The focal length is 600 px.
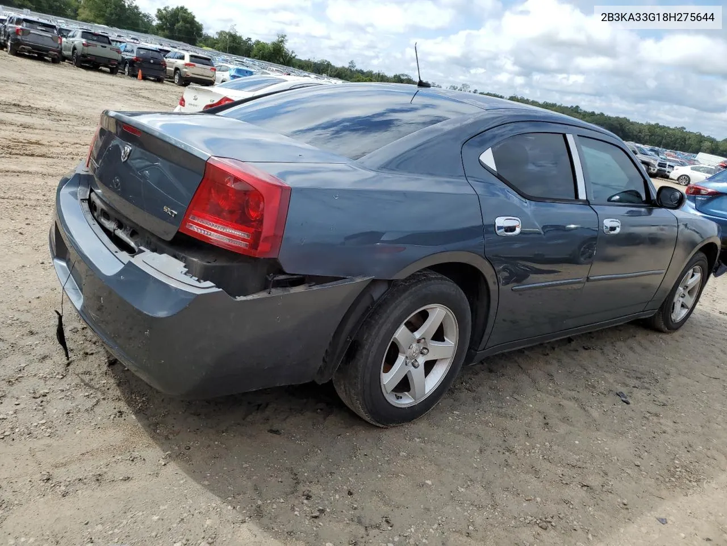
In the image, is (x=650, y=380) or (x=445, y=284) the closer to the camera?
(x=445, y=284)

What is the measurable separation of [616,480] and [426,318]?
1217mm

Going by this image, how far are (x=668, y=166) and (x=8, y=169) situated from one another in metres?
35.7

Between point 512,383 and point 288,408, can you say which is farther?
point 512,383

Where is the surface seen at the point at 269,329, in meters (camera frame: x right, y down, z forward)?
(-0.36, 0.21, 2.27)

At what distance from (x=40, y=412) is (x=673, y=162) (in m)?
40.1

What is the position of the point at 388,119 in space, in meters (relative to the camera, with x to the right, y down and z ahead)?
(0.13, -0.79, 3.10)

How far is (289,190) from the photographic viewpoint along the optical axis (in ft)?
7.25

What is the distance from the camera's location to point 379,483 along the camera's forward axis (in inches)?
100

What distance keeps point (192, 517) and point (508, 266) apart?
185 centimetres

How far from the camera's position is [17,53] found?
84.1ft

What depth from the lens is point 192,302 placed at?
210 cm

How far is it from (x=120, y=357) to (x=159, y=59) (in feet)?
98.8

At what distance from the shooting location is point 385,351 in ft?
8.75

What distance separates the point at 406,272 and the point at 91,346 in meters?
1.77

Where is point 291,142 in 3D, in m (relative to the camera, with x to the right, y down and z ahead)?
(-0.34, -0.62, 2.84)

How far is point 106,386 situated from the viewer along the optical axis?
286 cm

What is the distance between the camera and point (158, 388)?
7.65 ft

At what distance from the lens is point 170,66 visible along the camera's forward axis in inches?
1204

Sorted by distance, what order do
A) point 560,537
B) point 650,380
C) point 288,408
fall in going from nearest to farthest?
point 560,537 → point 288,408 → point 650,380

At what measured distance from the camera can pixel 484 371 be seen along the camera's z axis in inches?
150

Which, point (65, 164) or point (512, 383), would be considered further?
point (65, 164)

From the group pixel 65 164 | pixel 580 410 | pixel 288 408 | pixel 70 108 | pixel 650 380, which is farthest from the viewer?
pixel 70 108
